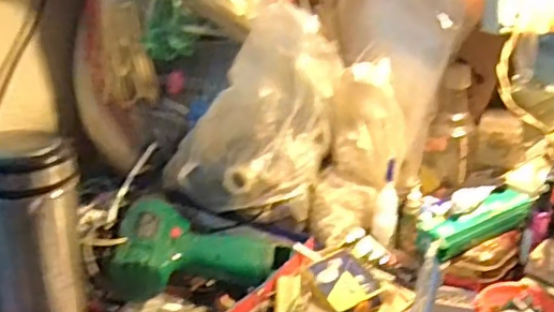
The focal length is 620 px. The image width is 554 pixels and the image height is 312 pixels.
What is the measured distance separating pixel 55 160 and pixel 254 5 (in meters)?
0.294

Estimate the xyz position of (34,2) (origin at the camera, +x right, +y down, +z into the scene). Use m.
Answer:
(-0.255, -0.163, 0.747)

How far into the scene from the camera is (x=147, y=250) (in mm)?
555

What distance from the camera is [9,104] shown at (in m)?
0.736

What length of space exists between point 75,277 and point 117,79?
0.994 ft

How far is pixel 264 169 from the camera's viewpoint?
25.35 inches

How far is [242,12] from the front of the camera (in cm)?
68.3

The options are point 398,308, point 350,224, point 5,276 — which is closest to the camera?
point 5,276

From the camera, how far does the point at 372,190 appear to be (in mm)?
682

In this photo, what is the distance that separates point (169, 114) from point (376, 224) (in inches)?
10.70

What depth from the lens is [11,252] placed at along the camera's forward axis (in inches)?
18.90

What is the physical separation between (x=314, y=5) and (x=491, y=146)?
10.72 inches

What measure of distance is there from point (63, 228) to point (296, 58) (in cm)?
26.3

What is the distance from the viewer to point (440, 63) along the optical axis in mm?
676

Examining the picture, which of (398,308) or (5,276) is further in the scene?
(398,308)

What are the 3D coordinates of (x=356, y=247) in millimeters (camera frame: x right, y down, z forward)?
(83, 95, 639)

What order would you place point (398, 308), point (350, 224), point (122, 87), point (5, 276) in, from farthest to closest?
point (122, 87)
point (350, 224)
point (398, 308)
point (5, 276)

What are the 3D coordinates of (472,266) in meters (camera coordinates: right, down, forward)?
(0.196, 0.110, 0.598)

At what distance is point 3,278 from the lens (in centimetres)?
48.7

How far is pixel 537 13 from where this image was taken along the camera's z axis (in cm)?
64.7

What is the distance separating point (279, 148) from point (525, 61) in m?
0.268
